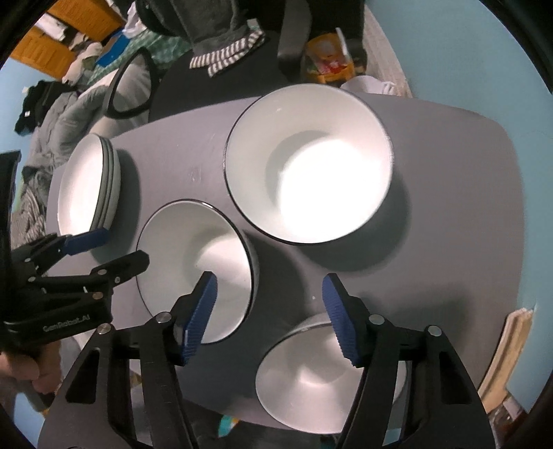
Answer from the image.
Would you say pixel (x=271, y=149) sits under 10 in away from the camera? True or false?

True

Would you say pixel (x=211, y=180) sits under 5 in away from the camera? True or false?

False

Would you say pixel (x=216, y=96) sits under 34 in away from the camera? True or false?

True

